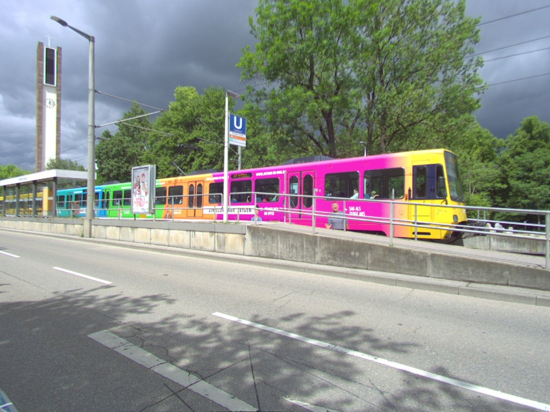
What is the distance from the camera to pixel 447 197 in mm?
11708

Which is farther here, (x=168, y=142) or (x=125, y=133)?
(x=125, y=133)

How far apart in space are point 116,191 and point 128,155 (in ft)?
27.8

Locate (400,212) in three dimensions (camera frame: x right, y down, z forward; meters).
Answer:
(4.42, 0.21, 12.55)

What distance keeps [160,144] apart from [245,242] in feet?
93.1

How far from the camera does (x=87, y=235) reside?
1558 centimetres

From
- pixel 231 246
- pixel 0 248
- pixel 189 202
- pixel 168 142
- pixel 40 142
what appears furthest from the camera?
pixel 40 142

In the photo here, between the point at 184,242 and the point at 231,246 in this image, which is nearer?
the point at 231,246

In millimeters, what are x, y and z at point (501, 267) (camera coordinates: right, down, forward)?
(3778, 1012, 6064)

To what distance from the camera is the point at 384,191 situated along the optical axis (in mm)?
15485

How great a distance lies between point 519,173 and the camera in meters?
51.0

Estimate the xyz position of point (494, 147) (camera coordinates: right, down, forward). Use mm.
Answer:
(38583, -10004, 63639)

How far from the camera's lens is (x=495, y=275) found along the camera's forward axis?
241 inches

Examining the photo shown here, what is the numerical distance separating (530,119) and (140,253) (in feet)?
204

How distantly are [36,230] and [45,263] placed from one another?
14.1 m

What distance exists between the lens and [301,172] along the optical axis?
15.1 meters

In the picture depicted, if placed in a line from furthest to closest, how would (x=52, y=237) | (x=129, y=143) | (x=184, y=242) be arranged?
(x=129, y=143) → (x=52, y=237) → (x=184, y=242)

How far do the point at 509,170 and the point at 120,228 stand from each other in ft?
194

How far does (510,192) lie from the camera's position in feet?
186

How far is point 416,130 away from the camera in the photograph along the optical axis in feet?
66.7

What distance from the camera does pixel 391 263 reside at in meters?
7.13

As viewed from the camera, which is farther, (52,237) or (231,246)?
(52,237)

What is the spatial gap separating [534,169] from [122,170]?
56.3 m
